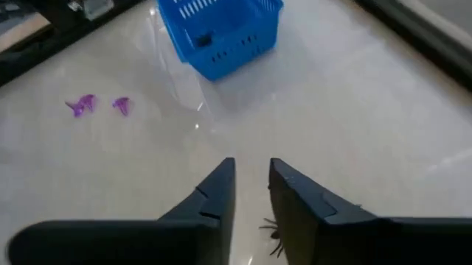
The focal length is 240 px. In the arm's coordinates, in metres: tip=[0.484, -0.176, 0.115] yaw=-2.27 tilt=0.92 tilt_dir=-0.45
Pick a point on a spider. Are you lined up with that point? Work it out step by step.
Spider: pixel (262, 227)
Where the gripper would land if it went straight down: (288, 216)
Error right in the picture ≈ -0.022 m
Error up in the picture ≈ -0.008 m
Picture right, in the arm's axes = (cos(yaw), sin(yaw)) = (cos(-2.27), sin(-2.27)) = (-0.644, -0.765)
Picture up, in the arm's axes = (-sin(yaw), cos(yaw)) = (0.765, -0.644)
Move = error right × picture right + error up × picture up = -0.022 × (-0.644, -0.765) + (-0.008) × (0.765, -0.644) = (0.008, 0.022) m
Goal = tip + move = (0.484, -0.176) + (0.008, 0.022) = (0.492, -0.154) m
Distance to move = √(0.008² + 0.022²) = 0.023 m
Lined up (within 0.02 m)? 0.023 ≥ 0.02, so no
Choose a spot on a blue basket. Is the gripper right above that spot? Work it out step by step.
Blue basket: pixel (230, 20)
Where the gripper would land if it went straight down: (288, 216)
Error right in the picture ≈ -0.048 m
Error up in the picture ≈ 0.246 m
Picture right, in the arm's axes = (cos(yaw), sin(yaw)) = (cos(-2.27), sin(-2.27)) = (-0.644, -0.765)
Picture up, in the arm's axes = (-sin(yaw), cos(yaw)) = (0.765, -0.644)
Move = error right × picture right + error up × picture up = -0.048 × (-0.644, -0.765) + 0.246 × (0.765, -0.644) = (0.219, -0.122) m
Goal = tip + move = (0.484, -0.176) + (0.219, -0.122) = (0.703, -0.298) m
Distance to move = √(0.219² + (-0.122)²) = 0.251 m
Lined up (within 0.02 m)? 0.251 ≥ 0.02, so no
